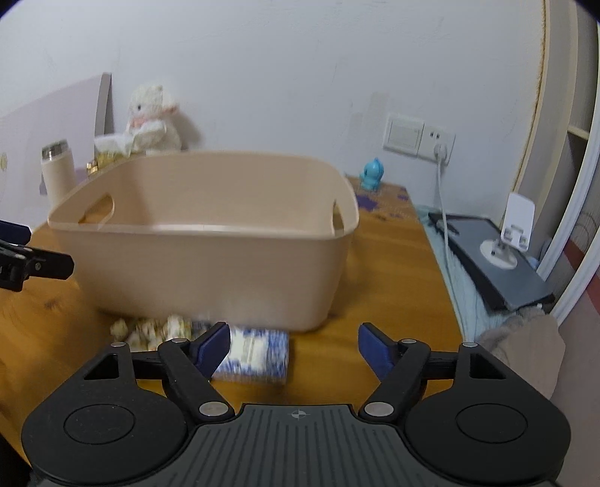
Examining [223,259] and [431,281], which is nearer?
[223,259]

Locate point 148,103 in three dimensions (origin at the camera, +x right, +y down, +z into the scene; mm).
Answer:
(-351, -371, 509)

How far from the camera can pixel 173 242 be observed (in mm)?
178

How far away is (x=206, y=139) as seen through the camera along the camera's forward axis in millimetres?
651

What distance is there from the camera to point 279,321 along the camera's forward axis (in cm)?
23.8

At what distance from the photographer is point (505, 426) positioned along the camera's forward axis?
0.04 m

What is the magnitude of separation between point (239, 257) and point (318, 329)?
4.80 inches

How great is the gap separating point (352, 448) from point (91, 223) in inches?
20.47

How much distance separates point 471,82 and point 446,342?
0.59 metres

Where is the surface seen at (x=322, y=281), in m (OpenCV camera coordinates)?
(0.018, 0.015, 0.215)

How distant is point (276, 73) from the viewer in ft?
1.75

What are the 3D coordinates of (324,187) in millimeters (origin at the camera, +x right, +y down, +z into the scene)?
(32, -92, 337)

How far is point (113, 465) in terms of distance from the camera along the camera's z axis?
3.3cm

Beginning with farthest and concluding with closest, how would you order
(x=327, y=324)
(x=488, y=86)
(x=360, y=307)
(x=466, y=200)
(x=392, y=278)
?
(x=466, y=200) > (x=488, y=86) > (x=392, y=278) > (x=360, y=307) > (x=327, y=324)

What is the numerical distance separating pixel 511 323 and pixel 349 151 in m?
0.51

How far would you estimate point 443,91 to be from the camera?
0.49 m

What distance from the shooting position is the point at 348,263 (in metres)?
0.36

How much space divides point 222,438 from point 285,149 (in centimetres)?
67.4

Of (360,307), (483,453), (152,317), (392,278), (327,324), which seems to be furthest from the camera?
(392,278)

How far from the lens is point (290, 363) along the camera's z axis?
0.23 meters

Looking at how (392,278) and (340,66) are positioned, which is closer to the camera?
(392,278)

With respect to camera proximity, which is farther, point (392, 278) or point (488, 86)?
point (488, 86)

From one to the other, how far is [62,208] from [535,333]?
0.69 meters
